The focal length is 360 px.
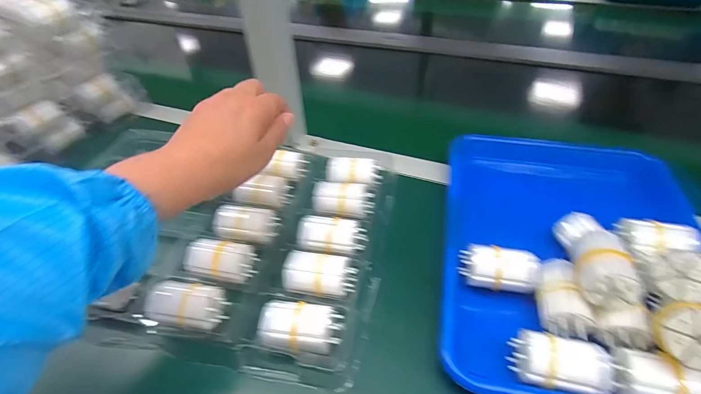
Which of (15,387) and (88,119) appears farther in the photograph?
(88,119)

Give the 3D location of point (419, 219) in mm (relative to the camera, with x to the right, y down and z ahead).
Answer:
(91, 30, 481)

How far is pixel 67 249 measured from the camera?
0.218 m

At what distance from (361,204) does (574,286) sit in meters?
0.217

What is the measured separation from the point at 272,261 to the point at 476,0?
4.018 feet

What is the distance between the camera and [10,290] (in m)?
0.198

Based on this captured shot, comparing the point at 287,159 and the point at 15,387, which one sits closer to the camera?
the point at 15,387

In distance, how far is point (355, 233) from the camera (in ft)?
1.235

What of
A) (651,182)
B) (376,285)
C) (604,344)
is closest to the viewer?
(604,344)

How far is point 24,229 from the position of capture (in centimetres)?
20.9

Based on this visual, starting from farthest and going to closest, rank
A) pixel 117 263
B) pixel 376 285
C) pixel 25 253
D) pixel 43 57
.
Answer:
1. pixel 43 57
2. pixel 376 285
3. pixel 117 263
4. pixel 25 253

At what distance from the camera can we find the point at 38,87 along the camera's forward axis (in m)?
0.527

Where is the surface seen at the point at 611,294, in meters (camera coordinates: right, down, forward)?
(0.199, 0.074, 0.275)

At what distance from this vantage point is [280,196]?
0.440 m

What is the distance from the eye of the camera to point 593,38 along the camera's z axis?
1.407 meters

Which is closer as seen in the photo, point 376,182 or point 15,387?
point 15,387

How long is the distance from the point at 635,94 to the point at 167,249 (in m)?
1.708

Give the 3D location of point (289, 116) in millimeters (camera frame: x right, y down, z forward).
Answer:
(-60, -79, 355)

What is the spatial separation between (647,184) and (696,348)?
0.732 ft

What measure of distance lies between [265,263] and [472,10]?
48.69 inches

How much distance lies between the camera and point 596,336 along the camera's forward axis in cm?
29.2

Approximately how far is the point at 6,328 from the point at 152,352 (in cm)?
19.5

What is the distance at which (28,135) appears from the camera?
0.505 meters
